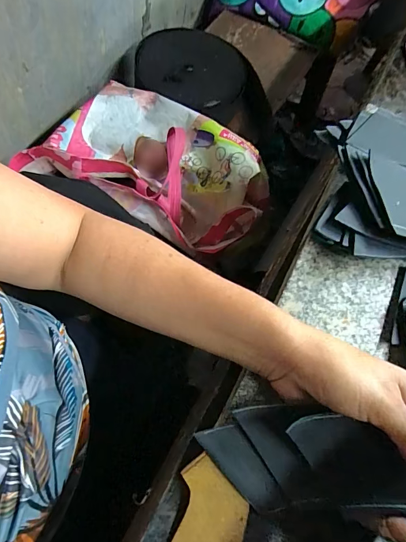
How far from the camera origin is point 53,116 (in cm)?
62.6

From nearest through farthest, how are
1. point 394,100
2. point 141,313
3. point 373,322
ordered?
point 141,313
point 373,322
point 394,100

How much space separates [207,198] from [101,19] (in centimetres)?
38.5

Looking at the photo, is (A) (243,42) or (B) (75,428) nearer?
(B) (75,428)

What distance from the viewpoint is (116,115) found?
58.6 cm

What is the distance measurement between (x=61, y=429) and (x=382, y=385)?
0.959 feet

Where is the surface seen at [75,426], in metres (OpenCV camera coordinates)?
(-0.142, 0.169, 0.343)

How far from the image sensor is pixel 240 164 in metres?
0.538

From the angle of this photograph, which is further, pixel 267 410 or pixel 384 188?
pixel 384 188

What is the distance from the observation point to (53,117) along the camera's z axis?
628mm

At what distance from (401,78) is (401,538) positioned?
51.0 cm

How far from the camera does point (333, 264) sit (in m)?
0.334

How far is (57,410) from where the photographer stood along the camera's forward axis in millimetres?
325

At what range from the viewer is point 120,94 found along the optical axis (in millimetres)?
597

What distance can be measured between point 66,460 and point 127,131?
0.512m

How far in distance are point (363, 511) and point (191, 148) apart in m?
0.521

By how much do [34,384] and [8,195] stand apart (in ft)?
0.634

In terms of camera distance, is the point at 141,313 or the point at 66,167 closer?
the point at 141,313

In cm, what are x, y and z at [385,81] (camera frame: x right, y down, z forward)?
(22.8, -24.4, 48.6)

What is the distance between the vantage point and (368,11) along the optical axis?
839 mm

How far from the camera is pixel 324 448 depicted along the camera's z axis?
0.782ft

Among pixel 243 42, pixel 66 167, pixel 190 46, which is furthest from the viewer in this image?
pixel 243 42

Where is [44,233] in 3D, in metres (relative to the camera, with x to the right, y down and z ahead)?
(-0.129, -0.030, 0.254)
